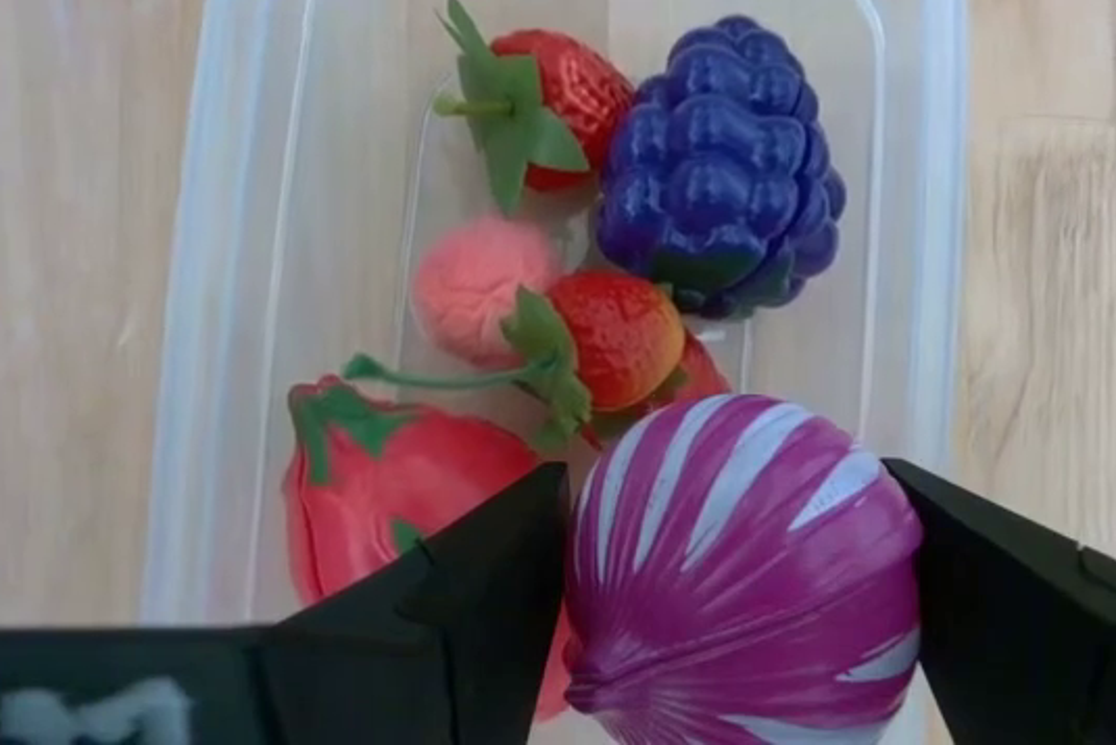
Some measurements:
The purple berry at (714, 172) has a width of 4.7 centimetres.
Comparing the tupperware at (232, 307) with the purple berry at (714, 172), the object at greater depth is the tupperware.
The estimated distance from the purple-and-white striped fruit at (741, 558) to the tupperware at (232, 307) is 12.7 centimetres.
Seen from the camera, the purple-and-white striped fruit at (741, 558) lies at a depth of 7.7 centimetres.
